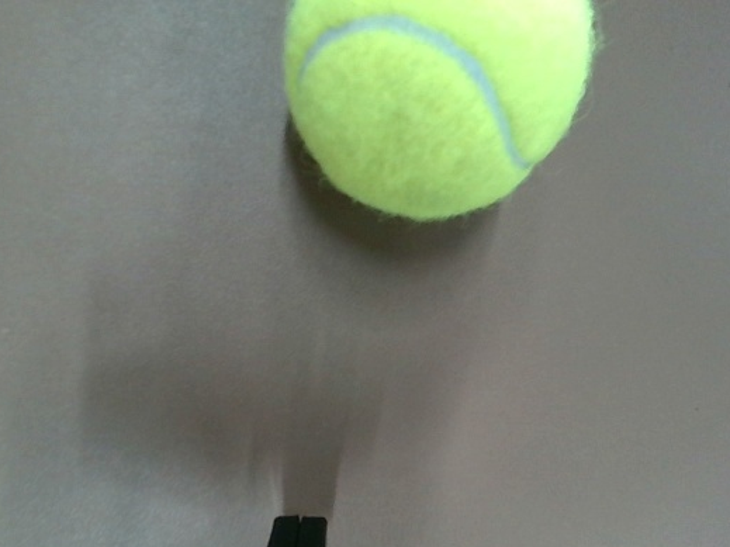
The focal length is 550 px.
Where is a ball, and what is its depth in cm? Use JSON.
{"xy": [436, 100], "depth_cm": 10.7}
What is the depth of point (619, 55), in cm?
15.7
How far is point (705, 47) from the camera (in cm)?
16.2
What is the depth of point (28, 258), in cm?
13.6
